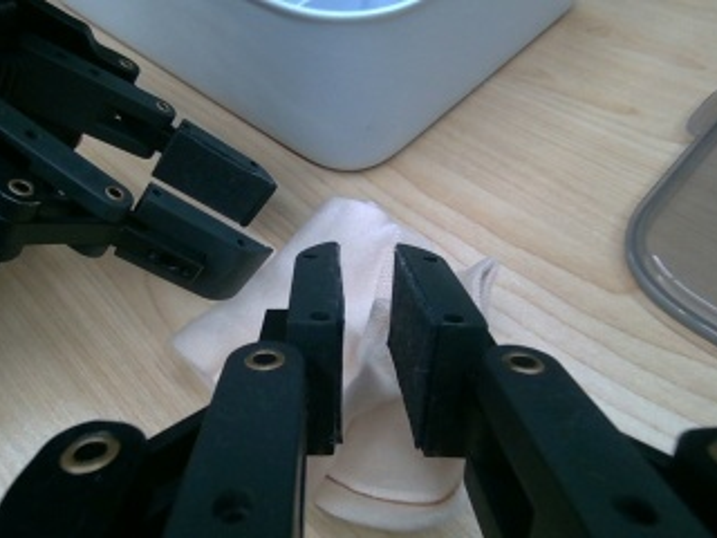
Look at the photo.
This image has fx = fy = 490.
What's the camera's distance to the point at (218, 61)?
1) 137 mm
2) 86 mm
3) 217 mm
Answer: 3)
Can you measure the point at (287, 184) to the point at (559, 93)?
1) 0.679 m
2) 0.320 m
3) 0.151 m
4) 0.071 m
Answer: 3)
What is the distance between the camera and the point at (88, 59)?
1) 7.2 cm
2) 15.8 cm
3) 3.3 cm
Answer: 2)
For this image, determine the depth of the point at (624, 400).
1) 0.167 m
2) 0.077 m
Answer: 1)
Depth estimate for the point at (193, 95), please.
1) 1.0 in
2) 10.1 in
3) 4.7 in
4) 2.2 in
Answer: 2)
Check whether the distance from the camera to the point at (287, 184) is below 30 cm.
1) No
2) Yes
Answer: 2)
